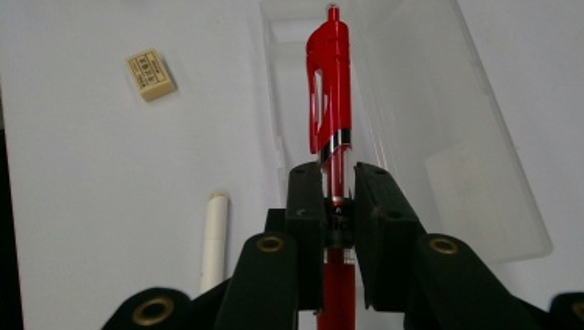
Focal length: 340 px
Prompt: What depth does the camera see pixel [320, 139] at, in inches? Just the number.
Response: 3.8

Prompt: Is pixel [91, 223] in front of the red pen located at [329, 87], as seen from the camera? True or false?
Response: false

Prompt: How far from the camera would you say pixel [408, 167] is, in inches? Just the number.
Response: 8.4

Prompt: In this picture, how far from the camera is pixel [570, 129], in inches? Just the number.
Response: 9.7

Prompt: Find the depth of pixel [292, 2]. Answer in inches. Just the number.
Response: 10.7

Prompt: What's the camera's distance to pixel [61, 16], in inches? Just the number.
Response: 10.7

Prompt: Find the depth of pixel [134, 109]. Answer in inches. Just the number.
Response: 9.6

